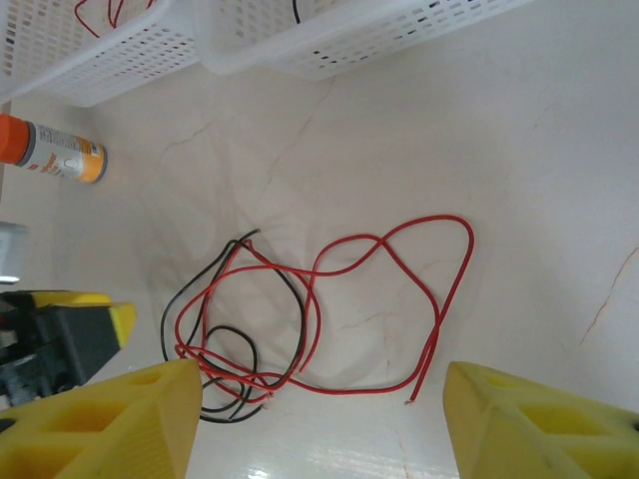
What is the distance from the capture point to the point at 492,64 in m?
0.27

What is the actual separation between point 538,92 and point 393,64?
110 millimetres

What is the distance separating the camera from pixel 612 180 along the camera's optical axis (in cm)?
23.2

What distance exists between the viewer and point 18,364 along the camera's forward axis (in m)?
0.25

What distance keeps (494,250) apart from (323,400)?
172mm

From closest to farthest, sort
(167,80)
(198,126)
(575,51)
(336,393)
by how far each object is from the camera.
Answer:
1. (575,51)
2. (336,393)
3. (198,126)
4. (167,80)

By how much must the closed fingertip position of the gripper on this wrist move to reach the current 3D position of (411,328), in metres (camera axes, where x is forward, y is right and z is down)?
(0.188, 0.066, 0.031)

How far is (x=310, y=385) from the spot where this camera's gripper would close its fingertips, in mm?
238

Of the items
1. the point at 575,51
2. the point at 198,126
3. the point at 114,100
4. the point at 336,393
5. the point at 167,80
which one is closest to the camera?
the point at 575,51

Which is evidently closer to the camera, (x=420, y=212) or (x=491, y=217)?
(x=491, y=217)

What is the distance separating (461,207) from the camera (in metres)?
0.27

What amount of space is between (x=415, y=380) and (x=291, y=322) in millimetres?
112

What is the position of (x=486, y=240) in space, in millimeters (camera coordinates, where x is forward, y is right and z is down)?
(263, 114, 1)

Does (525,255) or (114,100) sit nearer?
(525,255)

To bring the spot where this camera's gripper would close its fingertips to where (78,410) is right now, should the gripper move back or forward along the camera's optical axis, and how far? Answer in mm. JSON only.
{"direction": "back", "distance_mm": 23}

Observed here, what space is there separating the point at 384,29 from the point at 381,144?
8.3 centimetres

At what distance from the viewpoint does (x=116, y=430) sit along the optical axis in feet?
0.20

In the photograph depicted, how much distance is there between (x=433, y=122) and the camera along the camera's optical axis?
0.954ft

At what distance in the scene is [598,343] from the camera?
22.6 centimetres

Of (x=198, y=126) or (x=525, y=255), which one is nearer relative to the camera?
(x=525, y=255)

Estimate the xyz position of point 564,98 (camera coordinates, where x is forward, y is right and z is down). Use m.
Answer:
(0.250, 0.159, -0.091)

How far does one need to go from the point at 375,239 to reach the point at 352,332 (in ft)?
0.24

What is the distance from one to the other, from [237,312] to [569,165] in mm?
285

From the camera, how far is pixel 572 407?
0.07 m

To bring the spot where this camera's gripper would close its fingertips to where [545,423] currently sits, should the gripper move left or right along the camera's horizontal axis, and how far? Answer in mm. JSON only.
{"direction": "right", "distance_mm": 41}

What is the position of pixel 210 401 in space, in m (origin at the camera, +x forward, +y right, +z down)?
(0.367, -0.101, 0.153)

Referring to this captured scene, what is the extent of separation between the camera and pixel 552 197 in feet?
0.81
